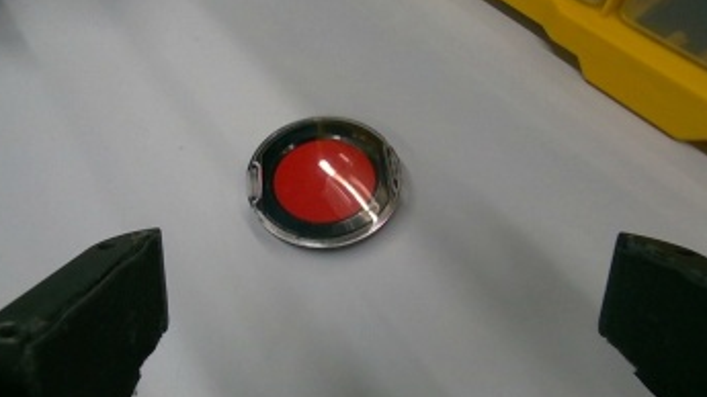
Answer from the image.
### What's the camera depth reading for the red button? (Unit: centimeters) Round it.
Around 18cm.

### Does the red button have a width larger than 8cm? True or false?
False.

